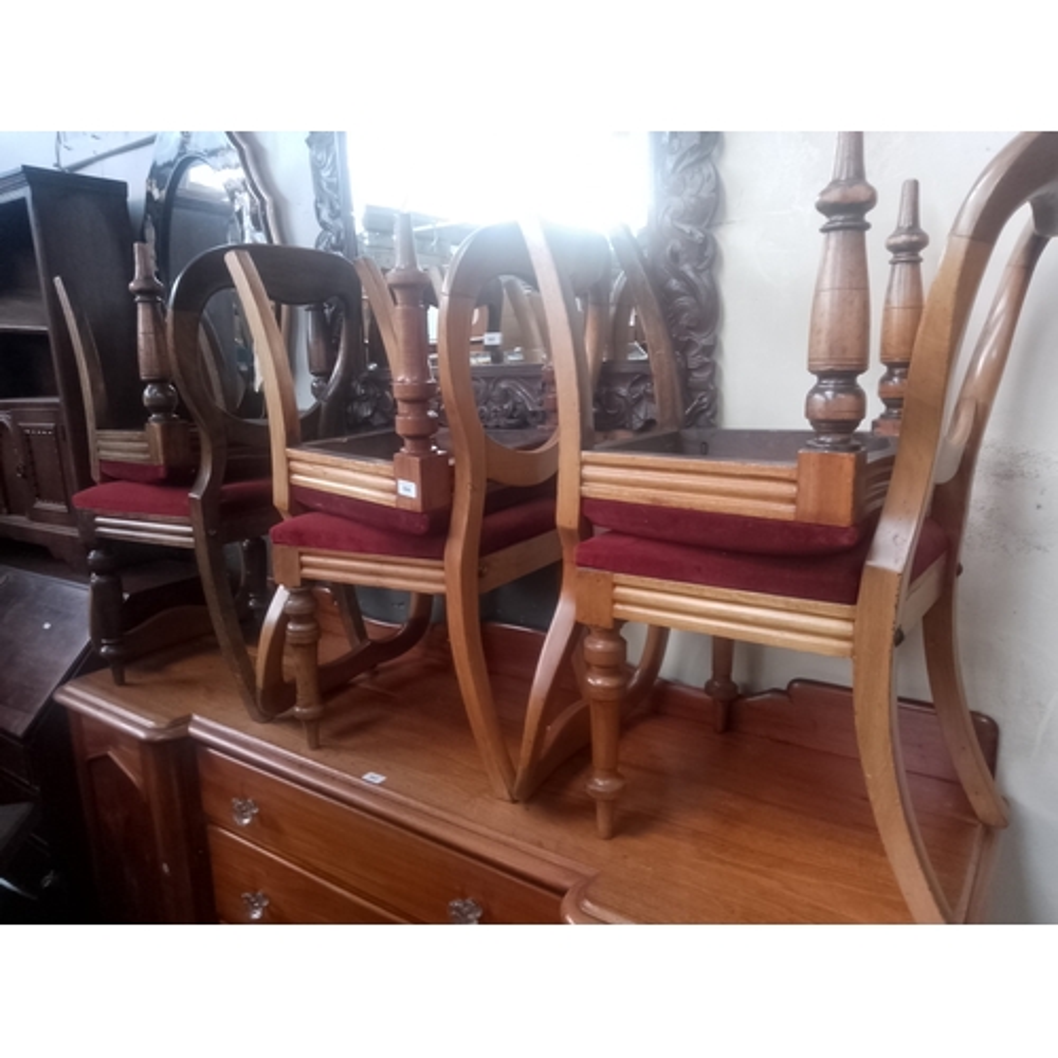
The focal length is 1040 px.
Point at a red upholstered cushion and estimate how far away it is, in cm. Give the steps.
Position in the image: (750, 566)
Opposite edges: (576, 557), (927, 566)
Span in pixels = sqrt((927 - 576)**2 + (566 - 557)**2) = 351 px
Real span ~ 43.6 cm
Distance = focal length * real span / span in pixels = 1040 * 43.6 / 351 = 129.2 cm
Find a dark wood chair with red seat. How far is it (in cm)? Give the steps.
Position in the image: (206, 483)
Opposite edges: (121, 678), (261, 246)
Span in pixels = sqrt((261 - 121)**2 + (678 - 246)**2) = 454 px
Real span ~ 83.3 cm
Distance = focal length * real span / span in pixels = 1040 * 83.3 / 454 = 190.8 cm
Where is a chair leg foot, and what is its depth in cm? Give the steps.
Position in the image: (606, 720)
Opposite edges: (604, 629), (606, 836)
Span in pixels = sqrt((606 - 604)**2 + (836 - 629)**2) = 207 px
Real span ~ 28.1 cm
Distance = focal length * real span / span in pixels = 1040 * 28.1 / 207 = 141.2 cm
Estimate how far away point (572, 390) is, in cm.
136.9
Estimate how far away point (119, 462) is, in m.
1.96
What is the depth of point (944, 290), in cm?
111.6
